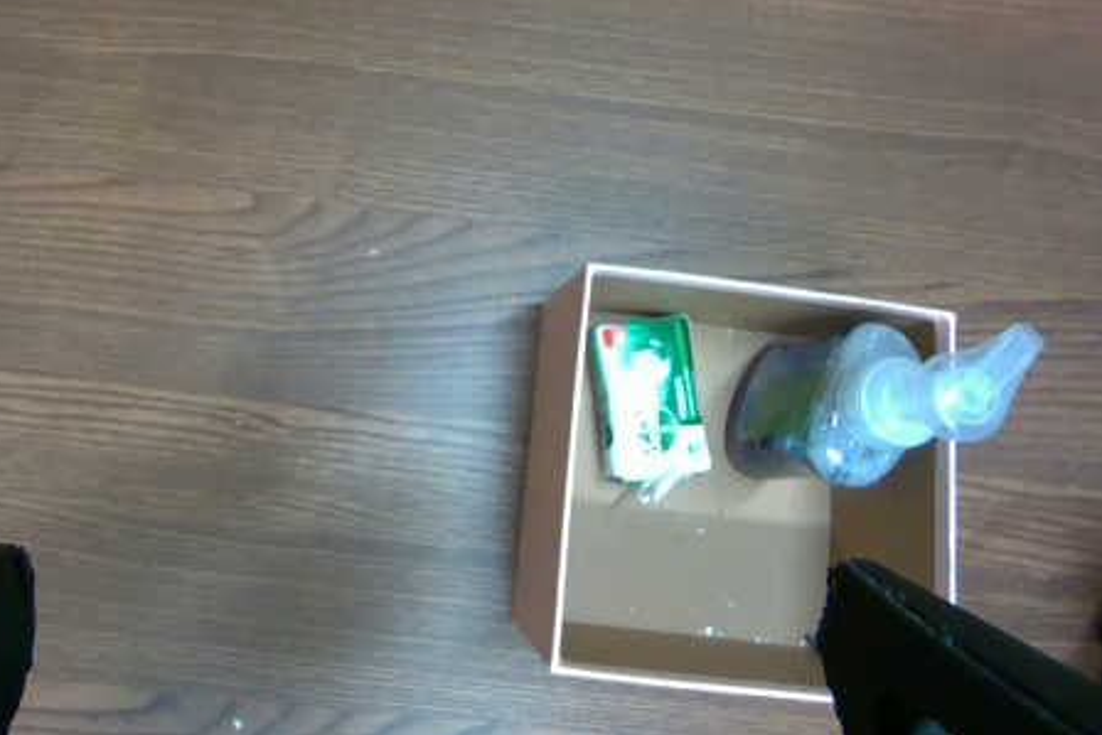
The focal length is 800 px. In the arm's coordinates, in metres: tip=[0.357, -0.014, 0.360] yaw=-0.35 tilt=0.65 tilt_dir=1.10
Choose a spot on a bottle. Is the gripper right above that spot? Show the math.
Bottle: pixel (840, 399)
Going straight down, the gripper lands at: (375, 485)
Error right in the image ~ 0.213 m
Error up in the image ~ 0.044 m
Image right, in the arm's axes = (cos(yaw), sin(yaw)) = (cos(-0.35), sin(-0.35)) = (0.939, -0.343)
Image up, in the arm's axes = (-sin(yaw), cos(yaw)) = (0.343, 0.939)
Move = error right * image right + error up * image up = 0.213 * (0.939, -0.343) + 0.044 * (0.343, 0.939) = (0.215, -0.032) m
Target = tip + move = (0.357, -0.014) + (0.215, -0.032) = (0.572, -0.046) m
Distance to move = sqrt(0.215**2 + (-0.032)**2) = 0.217 m
Lined up (within 0.02 m)? 0.217 >= 0.02, so no
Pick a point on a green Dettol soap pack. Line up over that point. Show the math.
Green Dettol soap pack: pixel (643, 362)
Going straight down, the gripper lands at: (375, 485)
Error right in the image ~ 0.146 m
Error up in the image ~ 0.068 m
Image right, in the arm's axes = (cos(yaw), sin(yaw)) = (cos(-0.35), sin(-0.35)) = (0.939, -0.343)
Image up, in the arm's axes = (-sin(yaw), cos(yaw)) = (0.343, 0.939)
Move = error right * image right + error up * image up = 0.146 * (0.939, -0.343) + 0.068 * (0.343, 0.939) = (0.160, 0.014) m
Target = tip + move = (0.357, -0.014) + (0.160, 0.014) = (0.517, 0.000) m
Distance to move = sqrt(0.160**2 + 0.014**2) = 0.161 m
Lined up before the move (within 0.02 m)? 0.161 >= 0.02, so no
